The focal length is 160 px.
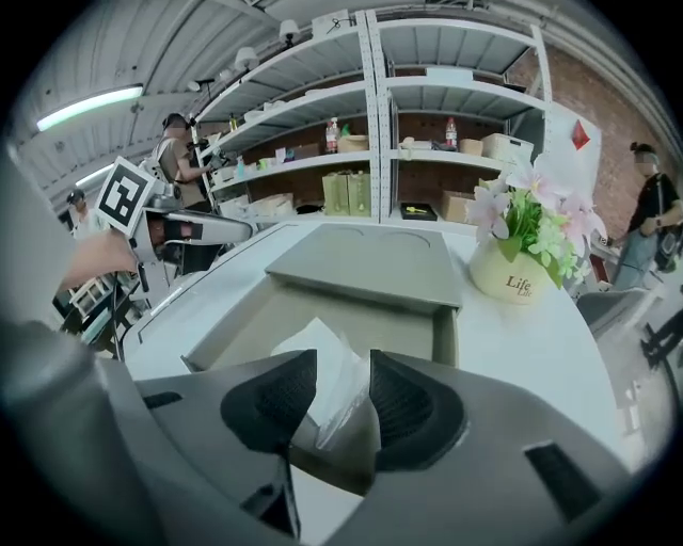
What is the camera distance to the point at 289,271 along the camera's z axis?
0.667 feet

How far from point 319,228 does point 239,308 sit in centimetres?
21.1

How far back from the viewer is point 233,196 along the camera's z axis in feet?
5.013

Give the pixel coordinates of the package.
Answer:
[320, 368]

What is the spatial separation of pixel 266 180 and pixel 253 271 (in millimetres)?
2138

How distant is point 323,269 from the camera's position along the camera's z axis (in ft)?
0.657

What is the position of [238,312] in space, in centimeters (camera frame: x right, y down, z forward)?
(-12.6, 4.8, 17.4)

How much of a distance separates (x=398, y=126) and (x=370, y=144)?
0.689 meters

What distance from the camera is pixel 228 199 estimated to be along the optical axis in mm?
1490

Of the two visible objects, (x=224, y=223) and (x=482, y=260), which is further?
(x=482, y=260)

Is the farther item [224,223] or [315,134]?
[315,134]

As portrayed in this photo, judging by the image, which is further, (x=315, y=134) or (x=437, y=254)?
(x=315, y=134)

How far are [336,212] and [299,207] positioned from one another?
0.496m

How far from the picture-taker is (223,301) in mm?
235

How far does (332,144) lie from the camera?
34.29 inches

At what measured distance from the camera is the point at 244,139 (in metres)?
1.215

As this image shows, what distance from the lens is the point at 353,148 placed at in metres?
0.849

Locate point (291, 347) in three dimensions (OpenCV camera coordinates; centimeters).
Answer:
(-5.3, 7.7, 15.7)
